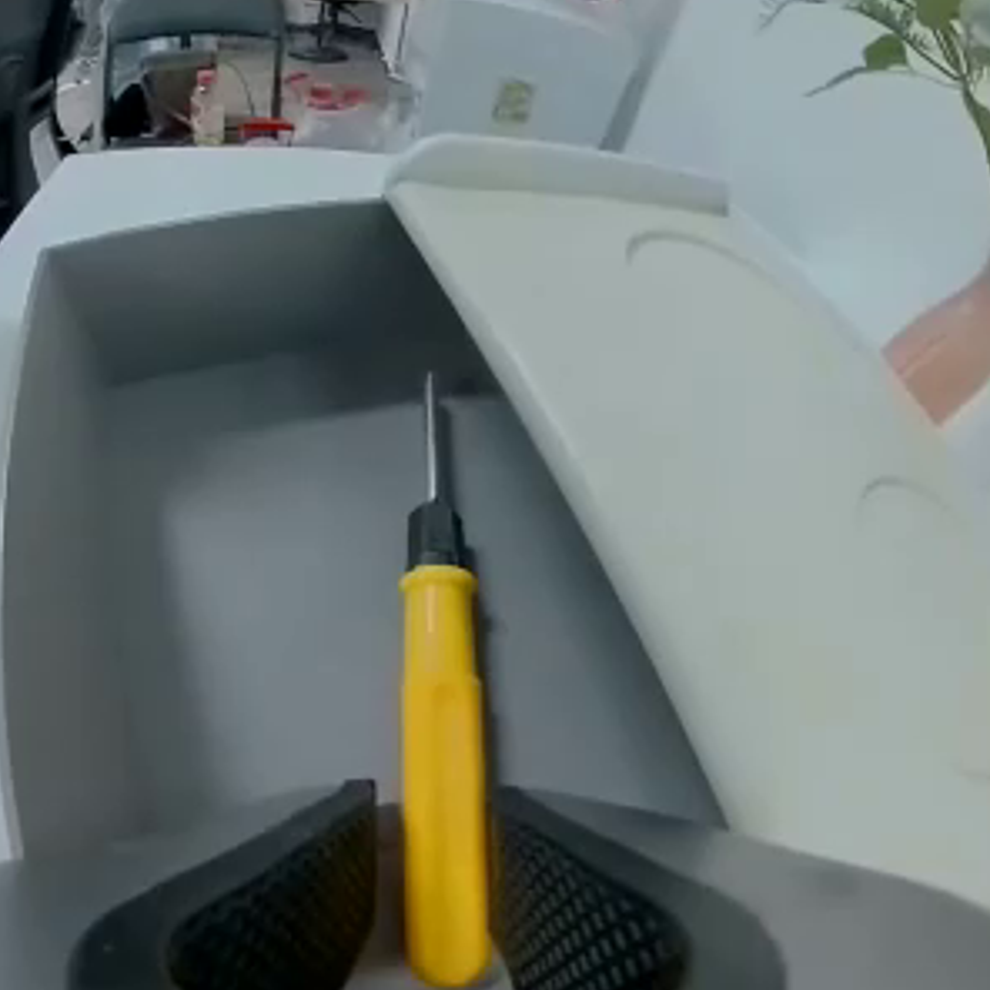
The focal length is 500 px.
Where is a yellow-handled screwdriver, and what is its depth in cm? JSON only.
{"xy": [443, 697], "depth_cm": 11.8}
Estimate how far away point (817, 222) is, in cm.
36.1
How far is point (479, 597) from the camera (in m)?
0.140
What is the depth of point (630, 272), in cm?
12.6
